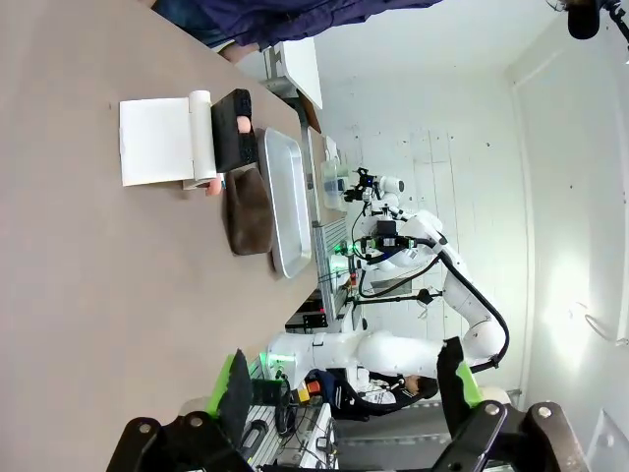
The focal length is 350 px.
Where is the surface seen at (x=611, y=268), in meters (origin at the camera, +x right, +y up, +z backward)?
(1.968, -0.094, -1.845)

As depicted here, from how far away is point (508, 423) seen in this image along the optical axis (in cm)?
8.6

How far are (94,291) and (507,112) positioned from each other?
4090 millimetres

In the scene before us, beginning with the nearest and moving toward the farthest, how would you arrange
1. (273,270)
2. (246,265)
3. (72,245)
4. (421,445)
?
(72,245)
(246,265)
(273,270)
(421,445)

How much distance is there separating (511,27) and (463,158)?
60.34 inches

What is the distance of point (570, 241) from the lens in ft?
8.17

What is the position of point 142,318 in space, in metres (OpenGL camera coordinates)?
(-0.208, -0.073, -0.371)

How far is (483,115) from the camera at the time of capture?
133.80 inches

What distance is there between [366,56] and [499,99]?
153.9cm

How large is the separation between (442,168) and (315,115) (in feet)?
4.83

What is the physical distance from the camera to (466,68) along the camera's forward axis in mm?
3302

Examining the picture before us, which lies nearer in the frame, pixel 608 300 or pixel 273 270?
pixel 273 270

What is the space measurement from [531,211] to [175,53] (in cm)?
378.2

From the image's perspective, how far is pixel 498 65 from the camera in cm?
311.7

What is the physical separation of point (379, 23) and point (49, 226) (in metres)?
3.19

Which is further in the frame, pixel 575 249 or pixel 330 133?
pixel 330 133

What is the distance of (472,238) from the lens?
11.875 ft

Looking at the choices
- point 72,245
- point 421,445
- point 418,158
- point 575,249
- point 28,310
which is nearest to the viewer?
point 28,310

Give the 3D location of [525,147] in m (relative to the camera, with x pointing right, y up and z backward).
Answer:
(2.178, 1.146, -3.263)

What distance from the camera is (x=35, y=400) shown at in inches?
8.28

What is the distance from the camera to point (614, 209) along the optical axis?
69.71 inches

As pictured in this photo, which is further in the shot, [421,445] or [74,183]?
[421,445]

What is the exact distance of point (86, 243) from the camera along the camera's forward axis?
0.30 m
